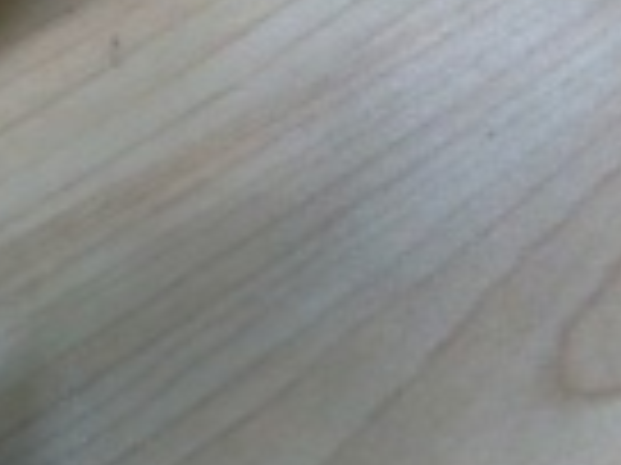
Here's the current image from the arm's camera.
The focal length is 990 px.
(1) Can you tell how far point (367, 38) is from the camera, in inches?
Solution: ~4.6 inches
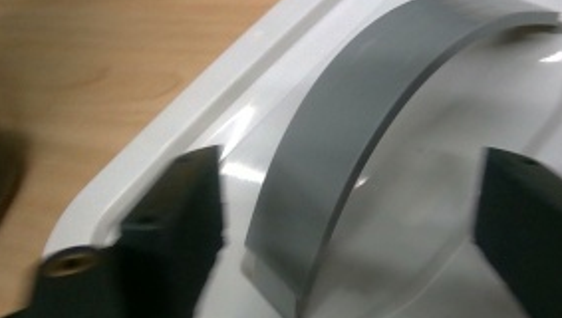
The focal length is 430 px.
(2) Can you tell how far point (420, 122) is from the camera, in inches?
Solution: ~5.3 inches
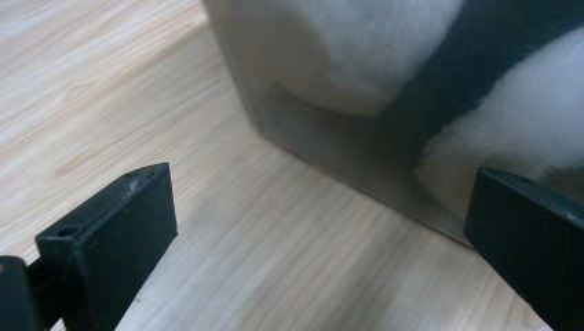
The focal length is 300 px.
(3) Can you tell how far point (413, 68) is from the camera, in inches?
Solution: ~3.2 inches
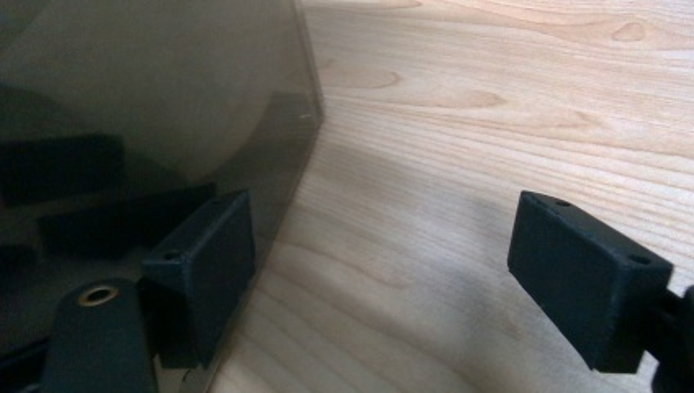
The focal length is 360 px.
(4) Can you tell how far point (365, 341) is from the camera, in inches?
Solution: ~4.5 inches
